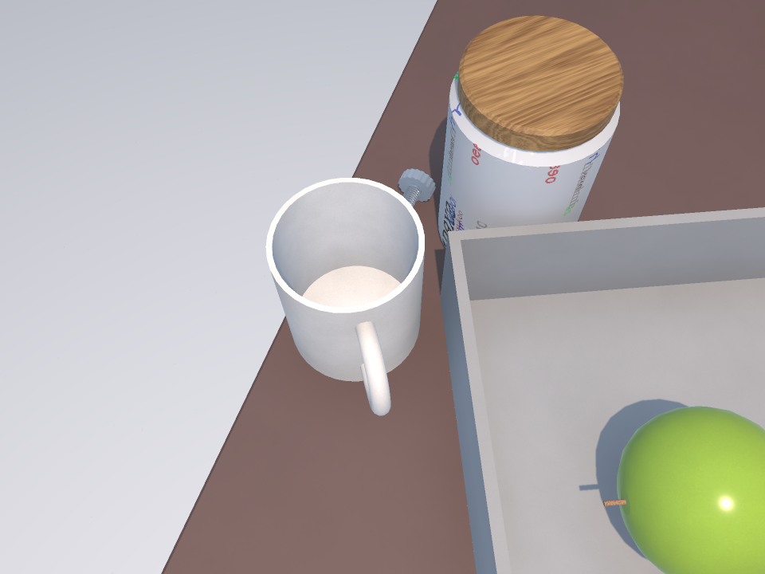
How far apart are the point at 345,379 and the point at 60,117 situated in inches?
46.28

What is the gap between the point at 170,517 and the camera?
3.187 feet

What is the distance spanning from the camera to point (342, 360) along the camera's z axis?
0.37 meters

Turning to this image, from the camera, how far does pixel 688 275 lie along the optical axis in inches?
16.31

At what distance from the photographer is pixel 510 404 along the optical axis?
39.0 centimetres

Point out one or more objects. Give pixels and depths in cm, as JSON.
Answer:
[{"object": "jar", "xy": [527, 124], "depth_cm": 31.1}]

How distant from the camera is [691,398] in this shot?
39.0cm

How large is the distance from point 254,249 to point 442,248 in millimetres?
781

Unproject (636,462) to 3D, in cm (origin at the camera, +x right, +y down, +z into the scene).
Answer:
(11.8, 8.2, 31.7)

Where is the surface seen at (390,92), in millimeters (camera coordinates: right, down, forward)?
(16, -383, 1344)

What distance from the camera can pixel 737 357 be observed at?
1.315ft

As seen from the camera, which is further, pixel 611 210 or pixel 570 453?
pixel 611 210

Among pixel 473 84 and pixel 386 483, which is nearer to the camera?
pixel 473 84

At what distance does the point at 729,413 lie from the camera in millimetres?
318

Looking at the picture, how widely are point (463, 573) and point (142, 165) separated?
3.629 ft

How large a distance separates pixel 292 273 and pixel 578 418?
182 mm

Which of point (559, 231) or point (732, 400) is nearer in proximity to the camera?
point (559, 231)

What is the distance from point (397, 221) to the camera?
1.213 feet
